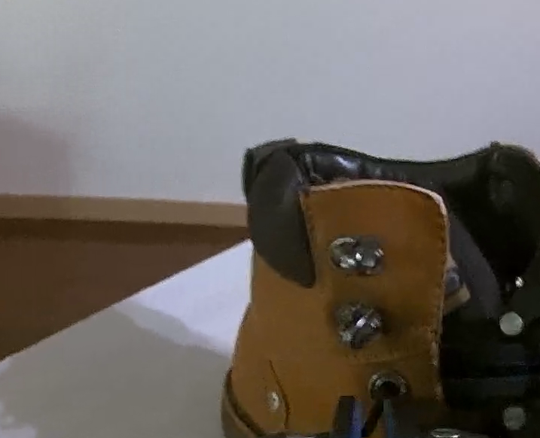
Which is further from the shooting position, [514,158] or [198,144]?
[198,144]

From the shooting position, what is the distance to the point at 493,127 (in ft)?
5.906

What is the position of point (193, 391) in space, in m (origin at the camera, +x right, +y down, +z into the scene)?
(-0.048, 0.102, 0.327)

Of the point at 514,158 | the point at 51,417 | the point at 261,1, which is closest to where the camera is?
the point at 514,158

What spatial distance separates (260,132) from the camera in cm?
170.3

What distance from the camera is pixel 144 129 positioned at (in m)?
1.640

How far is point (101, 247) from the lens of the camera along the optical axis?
164.6cm

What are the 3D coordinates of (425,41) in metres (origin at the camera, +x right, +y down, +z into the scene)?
(0.454, -0.547, 1.620)

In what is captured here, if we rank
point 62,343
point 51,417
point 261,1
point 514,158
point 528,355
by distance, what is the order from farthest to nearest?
point 261,1
point 62,343
point 51,417
point 514,158
point 528,355

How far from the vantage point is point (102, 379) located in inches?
12.84

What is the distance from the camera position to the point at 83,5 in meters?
1.426

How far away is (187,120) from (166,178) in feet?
0.655

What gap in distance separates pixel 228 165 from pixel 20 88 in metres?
0.684

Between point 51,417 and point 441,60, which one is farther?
point 441,60

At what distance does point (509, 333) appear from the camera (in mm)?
177

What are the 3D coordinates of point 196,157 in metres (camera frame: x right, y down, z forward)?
(-0.224, -0.187, 1.713)

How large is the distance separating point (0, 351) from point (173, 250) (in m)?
0.628

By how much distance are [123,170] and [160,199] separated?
0.498 feet

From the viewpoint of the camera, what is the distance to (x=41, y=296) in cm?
141.5

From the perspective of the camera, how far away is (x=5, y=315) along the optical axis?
1324 mm

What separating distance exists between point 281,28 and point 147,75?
0.397 meters

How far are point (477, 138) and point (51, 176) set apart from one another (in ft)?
4.545

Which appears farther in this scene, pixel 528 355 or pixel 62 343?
pixel 62 343
